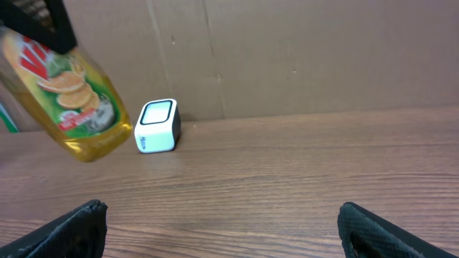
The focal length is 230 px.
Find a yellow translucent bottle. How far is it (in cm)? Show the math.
Pixel: (58, 83)
Edge pixels: (31, 114), (89, 59)
Apparent span = √((89 − 31)² + (114 − 59)²) = 80 px
Real span ≈ 6.1 cm
Distance from the camera = focal length × real span ÷ apparent span = 230 × 6.1 ÷ 80 = 17.5 cm
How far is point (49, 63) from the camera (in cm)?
16.4
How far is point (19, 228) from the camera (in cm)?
38.0
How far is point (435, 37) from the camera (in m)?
0.479
